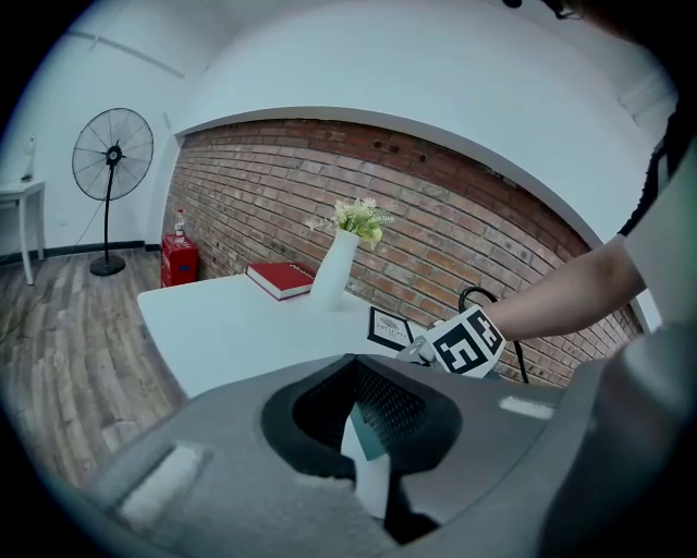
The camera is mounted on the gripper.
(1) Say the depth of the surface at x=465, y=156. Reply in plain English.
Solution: The distance from the camera to the surface at x=465, y=156 is 48.4 cm.
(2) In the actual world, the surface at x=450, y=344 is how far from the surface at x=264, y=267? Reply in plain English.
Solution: The surface at x=264, y=267 lies at a distance from the surface at x=450, y=344 of about 52.9 cm.
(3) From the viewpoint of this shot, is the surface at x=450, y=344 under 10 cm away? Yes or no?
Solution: No
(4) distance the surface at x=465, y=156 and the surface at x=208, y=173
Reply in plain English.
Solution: Measured point to point, the surface at x=465, y=156 and the surface at x=208, y=173 are 163.0 cm apart.
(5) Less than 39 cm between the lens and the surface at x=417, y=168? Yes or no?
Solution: No
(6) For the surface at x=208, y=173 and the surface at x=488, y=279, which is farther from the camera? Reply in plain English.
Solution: Of the two, the surface at x=208, y=173 and the surface at x=488, y=279, the farther is the surface at x=208, y=173.
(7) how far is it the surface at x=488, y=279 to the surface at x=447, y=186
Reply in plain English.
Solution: Taking depth into account, the surface at x=488, y=279 and the surface at x=447, y=186 are 39.0 cm apart.
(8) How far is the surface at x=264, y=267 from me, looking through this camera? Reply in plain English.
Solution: From where the picture was taken, the surface at x=264, y=267 is about 50.2 cm away.
